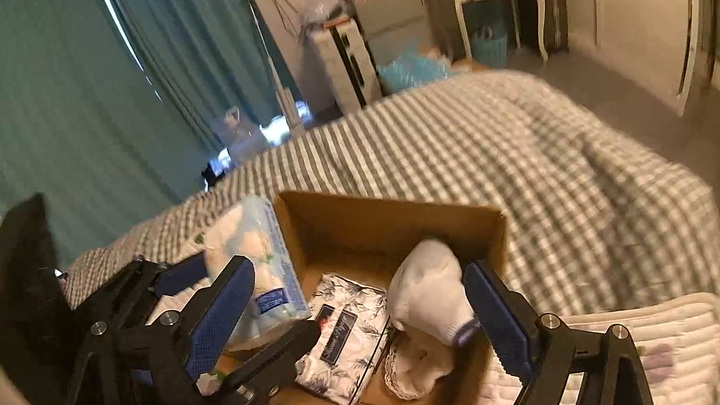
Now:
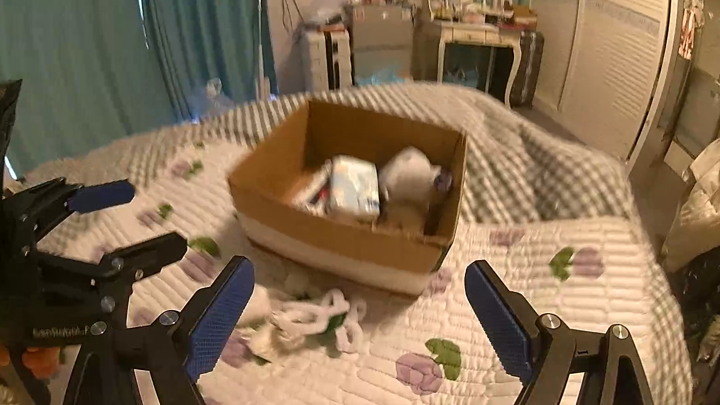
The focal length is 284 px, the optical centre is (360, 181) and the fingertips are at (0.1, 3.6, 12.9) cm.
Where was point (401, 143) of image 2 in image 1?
[416, 228]
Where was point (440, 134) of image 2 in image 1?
[467, 213]
